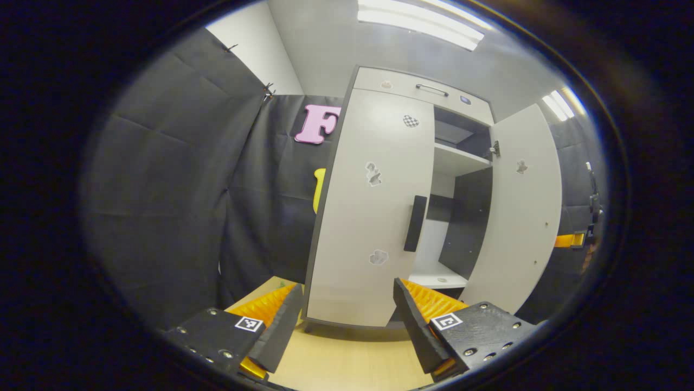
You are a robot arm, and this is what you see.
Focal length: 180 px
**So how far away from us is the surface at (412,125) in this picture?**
0.456 m

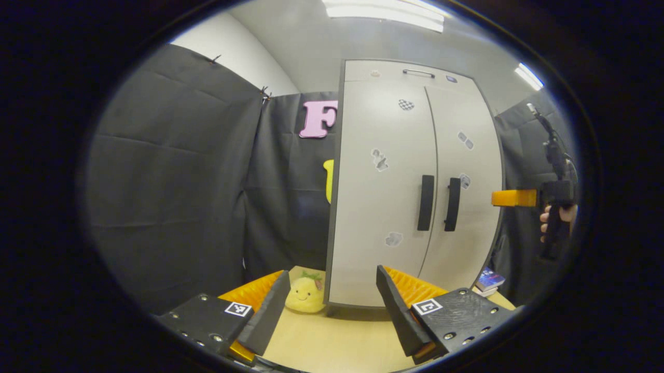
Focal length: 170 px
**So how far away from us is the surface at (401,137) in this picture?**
0.425 m

